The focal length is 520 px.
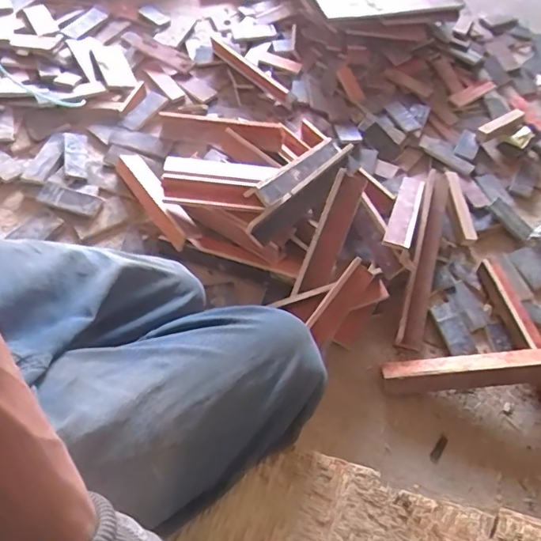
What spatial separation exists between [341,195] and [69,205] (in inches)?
28.74

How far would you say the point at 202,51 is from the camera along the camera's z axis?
1774 millimetres

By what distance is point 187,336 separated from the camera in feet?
1.557

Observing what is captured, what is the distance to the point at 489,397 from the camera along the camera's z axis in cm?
116.3

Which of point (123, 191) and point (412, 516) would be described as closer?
point (412, 516)

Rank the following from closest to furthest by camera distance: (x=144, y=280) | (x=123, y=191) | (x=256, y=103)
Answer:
(x=144, y=280), (x=123, y=191), (x=256, y=103)

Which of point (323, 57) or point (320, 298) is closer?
point (320, 298)

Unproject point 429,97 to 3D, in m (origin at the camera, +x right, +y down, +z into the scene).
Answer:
(0.500, -0.545, 1.634)

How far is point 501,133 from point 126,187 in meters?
1.100

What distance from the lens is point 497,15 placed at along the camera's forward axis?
1.774m

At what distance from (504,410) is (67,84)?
1.522m

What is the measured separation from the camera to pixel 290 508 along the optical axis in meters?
0.450

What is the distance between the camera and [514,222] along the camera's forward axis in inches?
55.08

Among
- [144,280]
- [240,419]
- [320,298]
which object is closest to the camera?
[240,419]

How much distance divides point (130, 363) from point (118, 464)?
9.0 cm

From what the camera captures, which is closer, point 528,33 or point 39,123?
point 39,123

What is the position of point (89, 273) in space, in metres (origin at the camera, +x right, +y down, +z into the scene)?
(-0.204, 0.003, 0.585)

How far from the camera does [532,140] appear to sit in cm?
148.7

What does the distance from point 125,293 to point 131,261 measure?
0.133 ft

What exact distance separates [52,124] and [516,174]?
139.0 centimetres

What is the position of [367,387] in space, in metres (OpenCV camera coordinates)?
(0.221, 0.266, 1.182)

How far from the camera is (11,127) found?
1506 mm

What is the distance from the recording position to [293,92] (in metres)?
1.638
